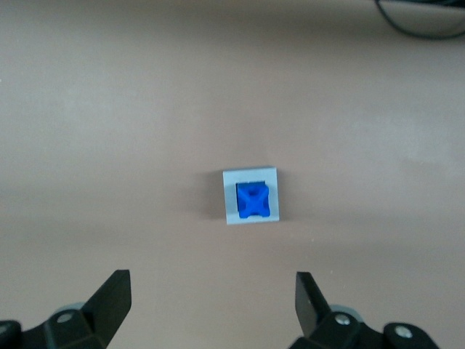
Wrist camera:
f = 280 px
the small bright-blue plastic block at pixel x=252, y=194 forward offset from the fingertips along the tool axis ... 0.254m
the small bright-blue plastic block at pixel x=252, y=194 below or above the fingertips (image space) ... above
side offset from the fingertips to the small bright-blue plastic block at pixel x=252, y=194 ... right: 0.032m
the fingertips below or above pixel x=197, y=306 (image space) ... above
